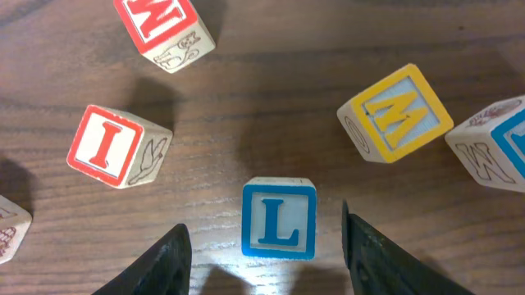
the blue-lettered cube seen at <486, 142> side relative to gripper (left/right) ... right
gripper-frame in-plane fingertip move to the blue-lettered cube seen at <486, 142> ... right by 3.5 in / up by 1.2 in
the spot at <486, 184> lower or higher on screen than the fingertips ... higher
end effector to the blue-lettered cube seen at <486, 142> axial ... 1.0 in
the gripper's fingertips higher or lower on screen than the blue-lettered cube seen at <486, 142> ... lower
